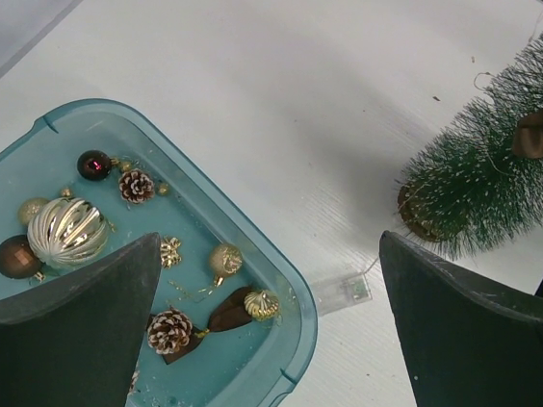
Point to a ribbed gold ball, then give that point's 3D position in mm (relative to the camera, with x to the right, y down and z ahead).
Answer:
(66, 232), at (-205, 29, 376)

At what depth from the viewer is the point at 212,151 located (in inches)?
18.59

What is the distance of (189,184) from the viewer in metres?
0.407

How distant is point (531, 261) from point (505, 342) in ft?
1.600

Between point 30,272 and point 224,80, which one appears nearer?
point 30,272

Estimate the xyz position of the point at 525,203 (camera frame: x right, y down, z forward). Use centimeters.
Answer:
(20.2, 0.0, 29.5)

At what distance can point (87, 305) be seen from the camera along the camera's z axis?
9.2 centimetres

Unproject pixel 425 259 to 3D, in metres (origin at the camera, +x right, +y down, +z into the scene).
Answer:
(0.045, 0.016, 0.110)

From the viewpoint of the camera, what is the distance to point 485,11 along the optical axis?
1.758 feet

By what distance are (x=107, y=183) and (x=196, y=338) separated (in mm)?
212

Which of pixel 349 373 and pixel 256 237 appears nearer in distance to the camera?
pixel 256 237

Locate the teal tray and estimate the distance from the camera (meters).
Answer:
(299, 298), 0.365 meters

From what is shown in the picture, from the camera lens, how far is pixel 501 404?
0.073 meters

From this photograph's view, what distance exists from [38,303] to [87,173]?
1.277 ft

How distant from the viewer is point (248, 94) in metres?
0.490

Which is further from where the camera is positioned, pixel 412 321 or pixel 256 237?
pixel 256 237

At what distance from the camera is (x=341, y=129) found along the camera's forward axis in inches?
19.16

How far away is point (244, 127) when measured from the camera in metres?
0.481

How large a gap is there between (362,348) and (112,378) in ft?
1.241
